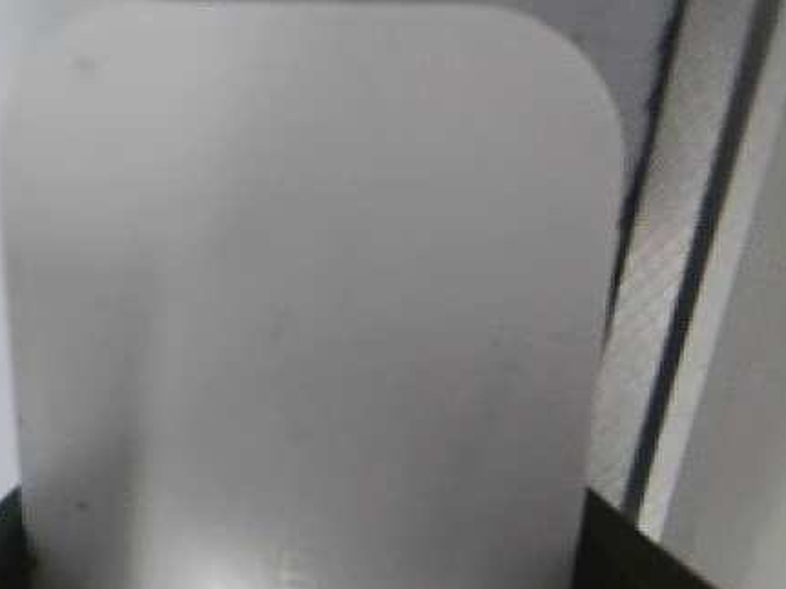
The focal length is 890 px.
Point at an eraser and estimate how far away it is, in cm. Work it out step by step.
Pixel: (310, 392)
Edges: (17, 407), (589, 407)
Size in the image = 589 − 17 = 572 px
Real size ≈ 6.2 cm
Distance = focal length × real size ÷ size in the image = 890 × 6.2 ÷ 572 = 9.6 cm
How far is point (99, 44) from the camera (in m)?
0.090
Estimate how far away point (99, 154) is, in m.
0.092
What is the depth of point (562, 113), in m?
0.089
